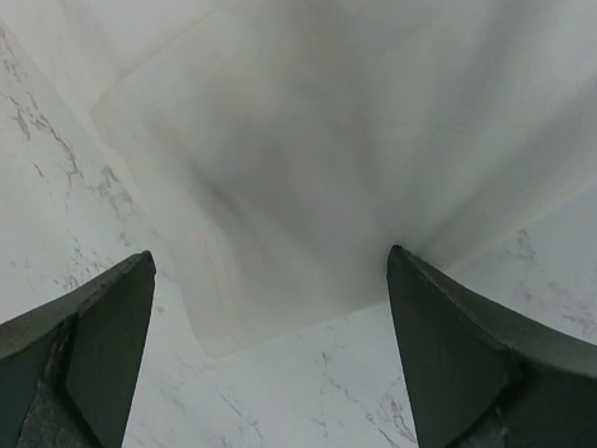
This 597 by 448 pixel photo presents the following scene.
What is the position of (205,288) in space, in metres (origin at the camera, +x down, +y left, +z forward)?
(0.026, 0.038, 0.202)

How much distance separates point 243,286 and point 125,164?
6.7 centimetres

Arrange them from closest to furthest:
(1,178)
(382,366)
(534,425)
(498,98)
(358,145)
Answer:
(534,425) → (498,98) → (358,145) → (382,366) → (1,178)

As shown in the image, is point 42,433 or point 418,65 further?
point 418,65

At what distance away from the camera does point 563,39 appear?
4.36 inches

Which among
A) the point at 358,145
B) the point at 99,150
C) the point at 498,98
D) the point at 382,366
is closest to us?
the point at 498,98

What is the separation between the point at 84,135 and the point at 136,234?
46mm

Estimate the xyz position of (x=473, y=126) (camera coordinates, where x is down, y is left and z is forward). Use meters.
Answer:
(-0.025, -0.044, 0.128)

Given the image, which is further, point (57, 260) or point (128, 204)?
point (57, 260)

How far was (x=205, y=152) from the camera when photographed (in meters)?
0.168

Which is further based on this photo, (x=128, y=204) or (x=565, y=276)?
(x=128, y=204)

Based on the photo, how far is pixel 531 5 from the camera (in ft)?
0.363

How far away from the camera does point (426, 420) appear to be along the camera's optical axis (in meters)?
0.118

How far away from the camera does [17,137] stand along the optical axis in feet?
0.724

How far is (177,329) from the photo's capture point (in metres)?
0.222

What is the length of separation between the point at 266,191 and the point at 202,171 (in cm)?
2.5

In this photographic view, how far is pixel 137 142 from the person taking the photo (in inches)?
7.21

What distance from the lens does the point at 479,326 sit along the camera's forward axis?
3.55 inches

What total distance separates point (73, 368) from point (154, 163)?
10.8 centimetres

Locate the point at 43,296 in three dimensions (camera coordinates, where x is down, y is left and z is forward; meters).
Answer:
(0.040, 0.140, 0.268)

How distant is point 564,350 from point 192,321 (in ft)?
0.539

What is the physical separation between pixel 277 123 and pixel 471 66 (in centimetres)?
5.8

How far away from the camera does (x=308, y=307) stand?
0.591ft
